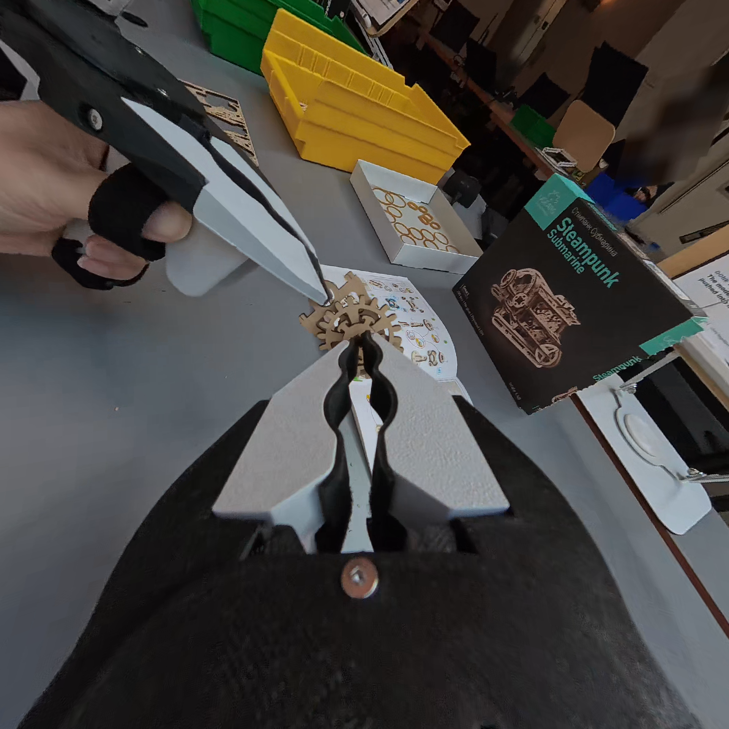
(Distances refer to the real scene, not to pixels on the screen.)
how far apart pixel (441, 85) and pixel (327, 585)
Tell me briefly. ~137.6 in
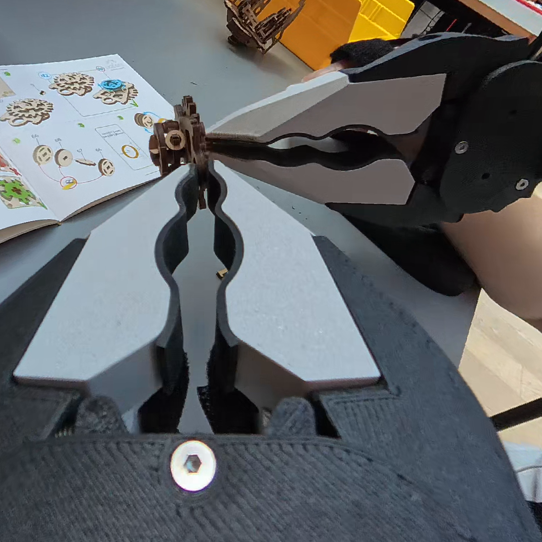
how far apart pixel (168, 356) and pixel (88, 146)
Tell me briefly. ~8.7 in
